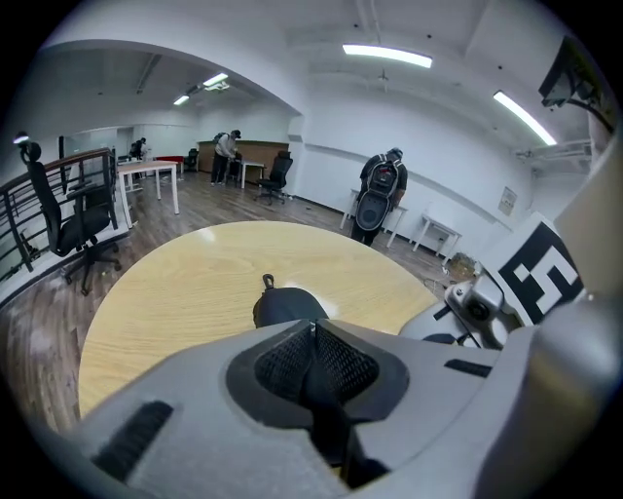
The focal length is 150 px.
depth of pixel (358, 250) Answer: 0.385 m, roughly.
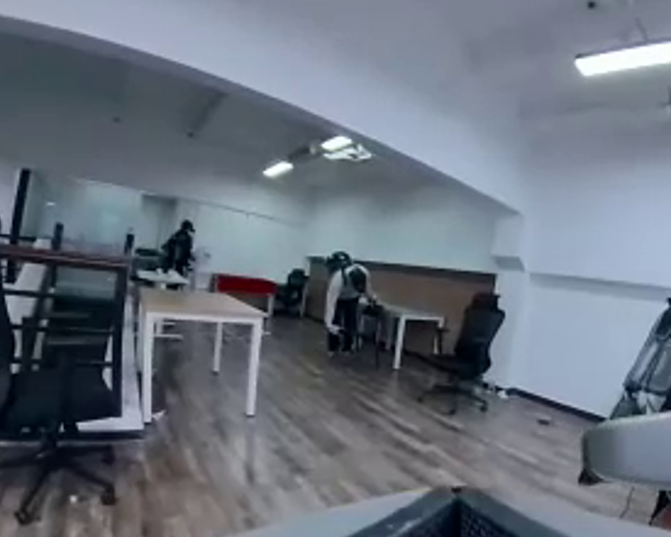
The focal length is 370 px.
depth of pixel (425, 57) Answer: 3.115 m, roughly.
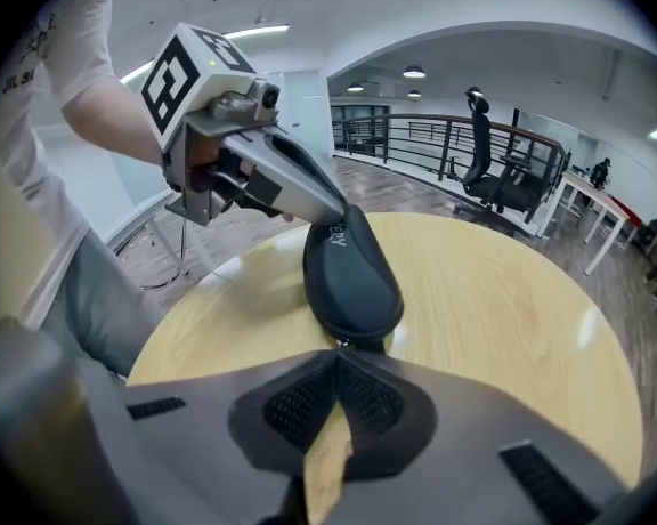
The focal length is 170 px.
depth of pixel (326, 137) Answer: 4.104 m, roughly.
